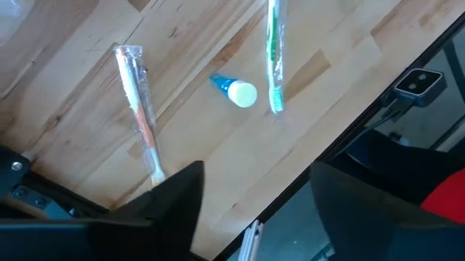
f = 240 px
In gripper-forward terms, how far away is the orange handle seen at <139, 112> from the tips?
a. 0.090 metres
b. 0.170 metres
b
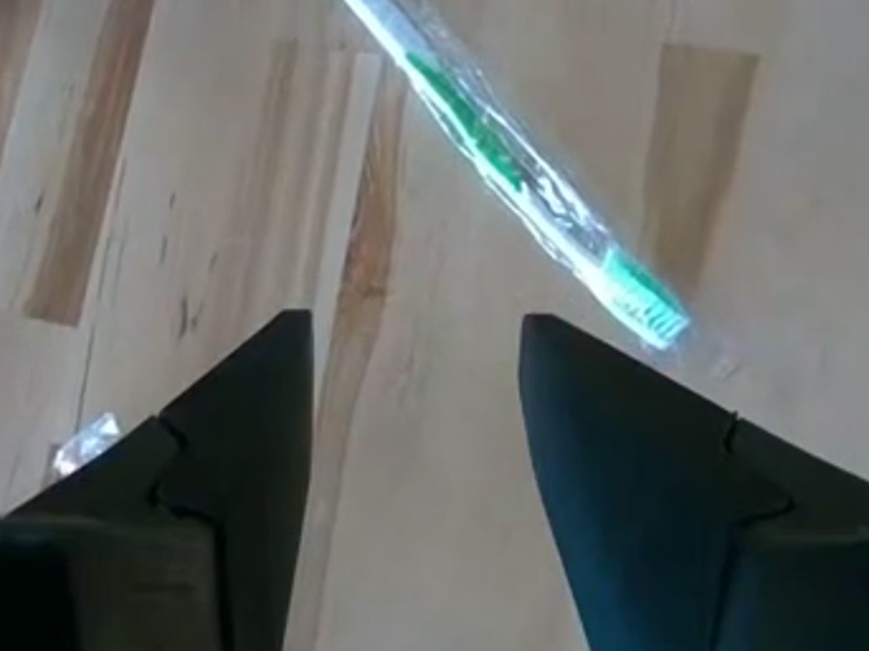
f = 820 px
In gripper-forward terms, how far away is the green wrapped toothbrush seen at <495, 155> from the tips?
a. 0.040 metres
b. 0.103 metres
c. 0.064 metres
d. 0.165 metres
d
